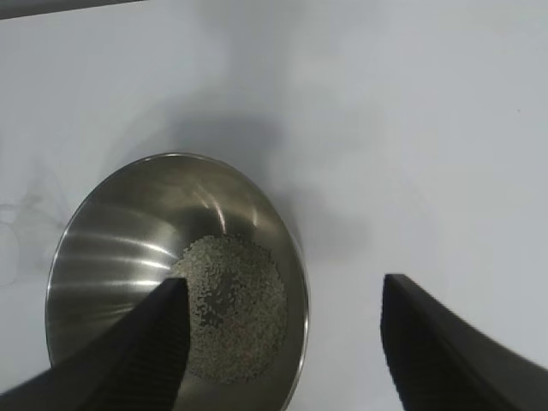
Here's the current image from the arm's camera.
<question>Quick check: how far is pixel (x=454, y=228) from pixel (x=531, y=159), in centimetres?</question>
<answer>7</answer>
<question>Quick check: how far is pixel (x=147, y=206) from pixel (x=162, y=265), in centimetres?</question>
<answer>5</answer>
<question>Quick check: how far is pixel (x=76, y=284) from pixel (x=236, y=135), in centimetres?</question>
<answer>18</answer>
<question>Between pixel (x=454, y=228) and pixel (x=236, y=135), how much farther out is the latter, in centimetres?</question>
<answer>7</answer>
<question>i need the depth for pixel (x=531, y=159)
[centimetres]</question>
<answer>32</answer>
<question>Pixel (x=162, y=265) — depth, in centimetres?</question>
<answer>36</answer>
